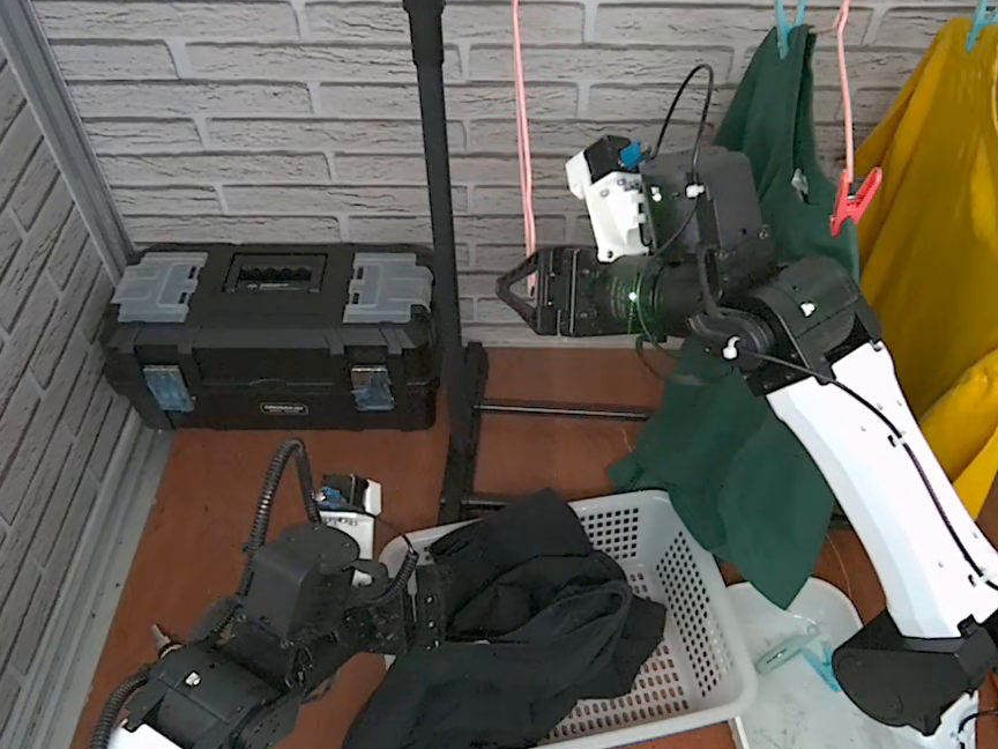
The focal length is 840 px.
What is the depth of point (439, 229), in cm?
80.5
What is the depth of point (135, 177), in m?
1.053
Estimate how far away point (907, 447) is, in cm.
50.3
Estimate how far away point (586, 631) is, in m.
0.777
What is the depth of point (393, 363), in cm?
101.7
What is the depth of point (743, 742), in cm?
81.3
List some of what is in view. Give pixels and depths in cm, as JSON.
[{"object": "black t-shirt", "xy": [535, 622], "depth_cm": 77.7}, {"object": "red clothespin green shirt", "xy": [854, 207], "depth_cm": 57.0}, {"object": "white perforated laundry basket", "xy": [694, 667], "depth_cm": 90.3}, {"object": "black toolbox", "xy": [210, 336], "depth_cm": 100.6}]
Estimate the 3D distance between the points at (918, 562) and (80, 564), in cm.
97.2
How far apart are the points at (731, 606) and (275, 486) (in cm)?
51.3
